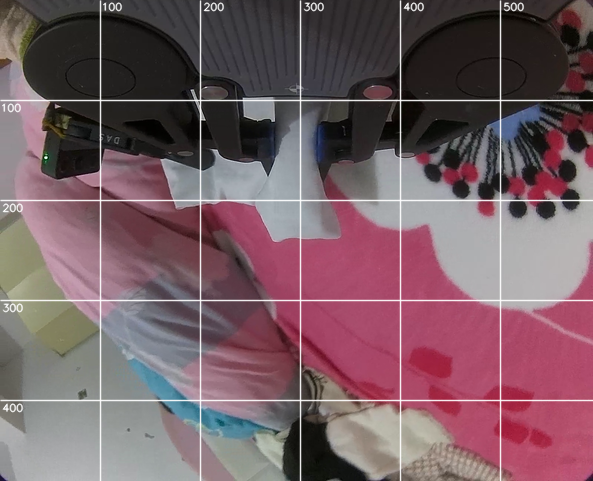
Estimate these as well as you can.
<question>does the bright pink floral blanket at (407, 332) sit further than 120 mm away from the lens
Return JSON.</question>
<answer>{"estimate": true}</answer>
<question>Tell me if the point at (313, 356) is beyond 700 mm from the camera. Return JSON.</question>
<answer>{"estimate": false}</answer>
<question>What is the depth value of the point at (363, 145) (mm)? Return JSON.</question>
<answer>{"estimate_mm": 87}</answer>
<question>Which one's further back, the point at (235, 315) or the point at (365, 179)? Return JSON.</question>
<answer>{"estimate": "point at (235, 315)"}</answer>
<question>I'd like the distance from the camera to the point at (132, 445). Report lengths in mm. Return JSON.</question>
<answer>{"estimate_mm": 971}</answer>
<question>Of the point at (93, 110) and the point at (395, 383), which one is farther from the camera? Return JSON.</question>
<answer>{"estimate": "point at (395, 383)"}</answer>
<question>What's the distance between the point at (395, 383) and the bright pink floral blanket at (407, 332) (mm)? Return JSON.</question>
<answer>{"estimate_mm": 109}</answer>
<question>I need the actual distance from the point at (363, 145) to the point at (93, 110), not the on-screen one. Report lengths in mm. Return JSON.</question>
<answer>{"estimate_mm": 84}</answer>
